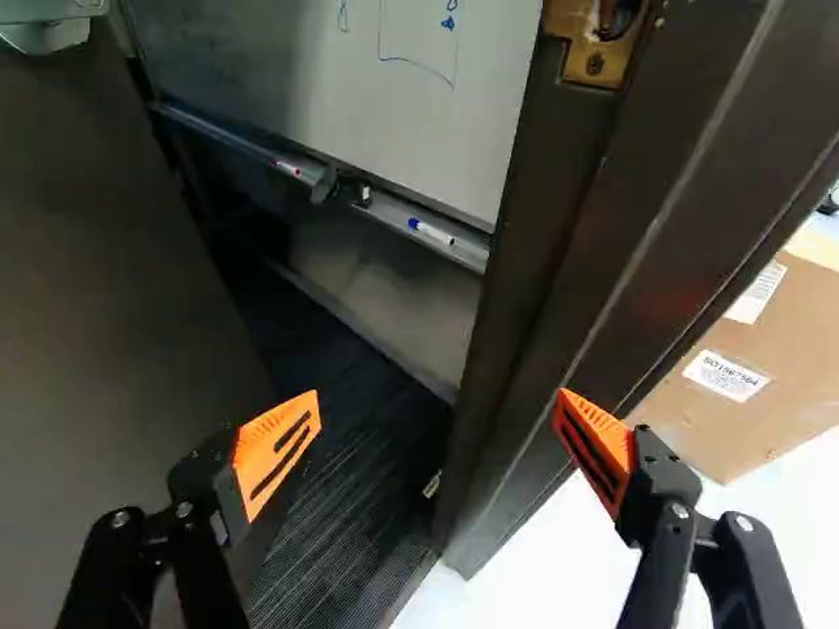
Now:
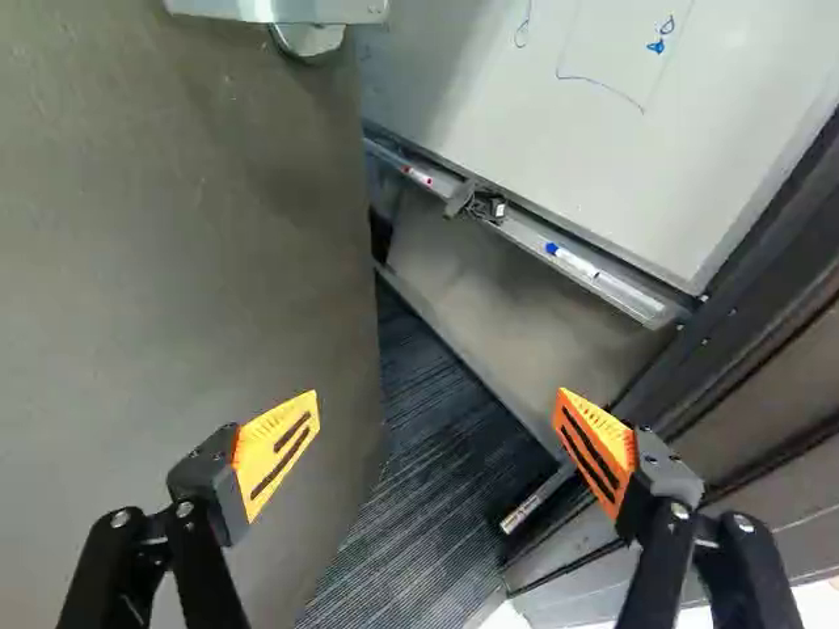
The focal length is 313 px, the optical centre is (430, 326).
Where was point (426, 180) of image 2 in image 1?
[294, 171]
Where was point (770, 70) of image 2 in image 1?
[533, 35]
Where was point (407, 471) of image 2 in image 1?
[331, 466]
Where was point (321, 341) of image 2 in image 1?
[155, 340]
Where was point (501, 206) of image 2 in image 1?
[366, 188]
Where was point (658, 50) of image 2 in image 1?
[450, 26]
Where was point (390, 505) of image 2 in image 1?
[316, 502]
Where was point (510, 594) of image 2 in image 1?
[440, 553]
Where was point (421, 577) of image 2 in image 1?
[355, 561]
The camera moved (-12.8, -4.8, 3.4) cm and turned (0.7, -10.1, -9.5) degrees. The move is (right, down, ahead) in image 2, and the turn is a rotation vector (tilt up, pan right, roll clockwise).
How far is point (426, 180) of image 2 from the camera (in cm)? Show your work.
Same point in image 1: (294, 171)
Lens distortion: small
Corrected for the turn = (294, 171) rotated by (-0.7, 10.1, 9.5) degrees = (381, 169)
Parallax in x = 381 - 426 = -45 px
Pixels from centre = 381 - 430 = -49 px
Depth = (focal length * move right - pixels from centre * move ahead) / parallax = (313 * (-12.8) - (-49) * 3.4) / (-45) = (-4006.4 - (-166.6)) / (-45) = -3839.8 / (-45) = 85.3 cm
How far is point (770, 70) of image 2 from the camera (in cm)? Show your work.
Same point in image 1: (533, 35)
Lens distortion: too large to triangulate
Estimated depth ~ 33.9 cm
